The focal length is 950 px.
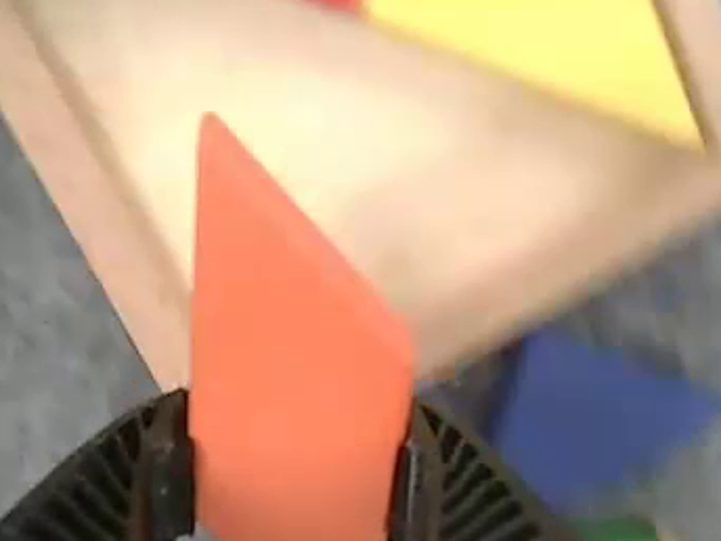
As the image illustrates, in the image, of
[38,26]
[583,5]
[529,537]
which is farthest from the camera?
[583,5]

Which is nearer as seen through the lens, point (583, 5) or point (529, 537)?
point (529, 537)

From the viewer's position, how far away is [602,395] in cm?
19.0

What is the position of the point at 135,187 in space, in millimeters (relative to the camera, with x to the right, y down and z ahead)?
(-39, -14, 163)

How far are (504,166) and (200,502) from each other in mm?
89

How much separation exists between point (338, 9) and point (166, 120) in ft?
0.12

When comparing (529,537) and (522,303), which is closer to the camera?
(529,537)

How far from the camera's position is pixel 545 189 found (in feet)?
0.59

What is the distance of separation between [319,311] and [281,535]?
3.3 centimetres

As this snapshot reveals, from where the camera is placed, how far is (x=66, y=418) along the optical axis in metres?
0.17

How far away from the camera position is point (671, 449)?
0.649 ft

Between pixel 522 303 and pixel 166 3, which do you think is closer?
pixel 166 3

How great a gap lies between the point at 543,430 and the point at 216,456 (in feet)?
0.29

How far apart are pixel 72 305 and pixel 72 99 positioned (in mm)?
36

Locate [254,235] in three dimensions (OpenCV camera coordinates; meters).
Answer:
(-0.012, -0.004, 0.104)

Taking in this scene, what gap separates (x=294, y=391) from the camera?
0.11 m

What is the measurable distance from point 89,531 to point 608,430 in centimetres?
12.3

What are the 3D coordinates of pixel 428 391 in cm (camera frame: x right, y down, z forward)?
(1.3, 2.4, 18.7)

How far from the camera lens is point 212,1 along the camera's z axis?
0.16 meters

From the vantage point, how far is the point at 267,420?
0.11 m

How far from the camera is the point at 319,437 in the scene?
0.375ft

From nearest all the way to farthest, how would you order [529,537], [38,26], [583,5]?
[529,537]
[38,26]
[583,5]

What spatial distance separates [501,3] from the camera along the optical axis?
0.17 metres
